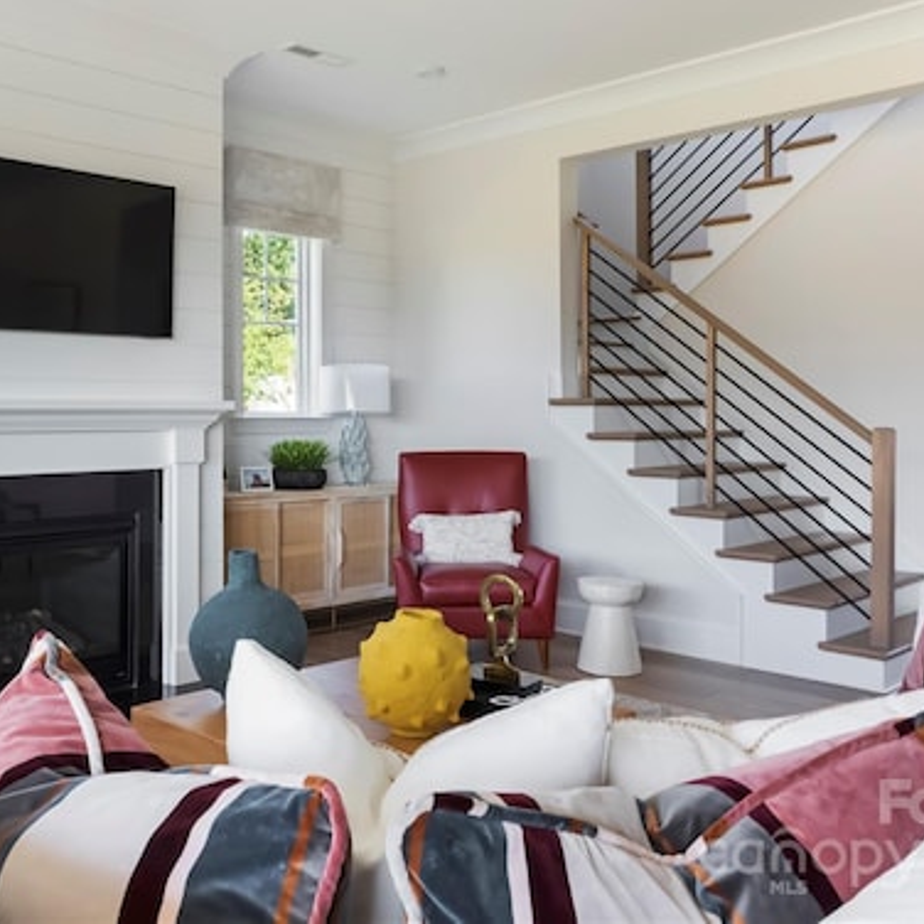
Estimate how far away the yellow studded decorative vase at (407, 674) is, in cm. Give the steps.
Edge pixels: (414, 608), (414, 739)
Actual size ≈ 32.0 cm
Apparent size = 739 - 608 = 131 px
Focal length ≈ 980 px
Depth = focal length · actual size / apparent size = 980 · 32.0 / 131 = 239.4 cm
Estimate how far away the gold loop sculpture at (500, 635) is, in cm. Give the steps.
Edge pixels: (501, 572), (501, 685)
Actual size ≈ 33.5 cm
Apparent size = 685 - 572 = 113 px
Depth = focal length · actual size / apparent size = 980 · 33.5 / 113 = 290.5 cm
